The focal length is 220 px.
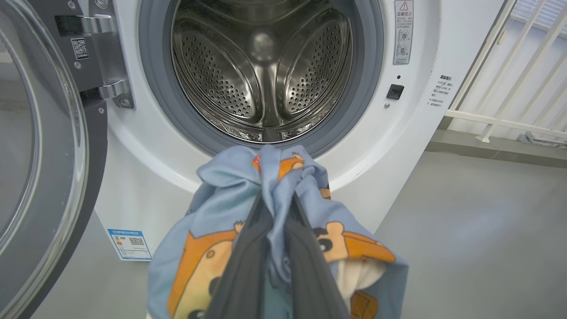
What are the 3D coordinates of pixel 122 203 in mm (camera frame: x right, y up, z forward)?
(-281, -86, 380)

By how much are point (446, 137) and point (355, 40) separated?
1.399m

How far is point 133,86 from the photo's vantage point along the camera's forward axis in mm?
297

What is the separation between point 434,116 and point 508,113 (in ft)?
5.163

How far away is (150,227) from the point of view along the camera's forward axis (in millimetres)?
419

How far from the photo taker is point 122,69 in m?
0.280

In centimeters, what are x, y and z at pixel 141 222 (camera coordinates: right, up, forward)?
(-26.4, -12.8, 40.8)

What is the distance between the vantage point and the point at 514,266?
2.110ft

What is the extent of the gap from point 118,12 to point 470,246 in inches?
41.45

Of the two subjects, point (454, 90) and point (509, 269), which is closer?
point (454, 90)

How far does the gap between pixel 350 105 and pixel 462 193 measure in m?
0.967

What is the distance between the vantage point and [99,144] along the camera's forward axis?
266 millimetres

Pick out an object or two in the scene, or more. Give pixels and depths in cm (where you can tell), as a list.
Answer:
- bare perforated steel drum (266, 71)
- soft cartoon-print clothes (212, 208)
- glossy black-rimmed washing machine door (95, 146): 26.1 cm

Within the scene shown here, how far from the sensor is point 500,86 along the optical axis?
1.241 m

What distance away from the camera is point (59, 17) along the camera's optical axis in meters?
0.188

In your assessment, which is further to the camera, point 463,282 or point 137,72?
point 463,282

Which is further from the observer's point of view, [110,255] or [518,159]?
[518,159]

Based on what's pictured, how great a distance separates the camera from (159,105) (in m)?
0.317
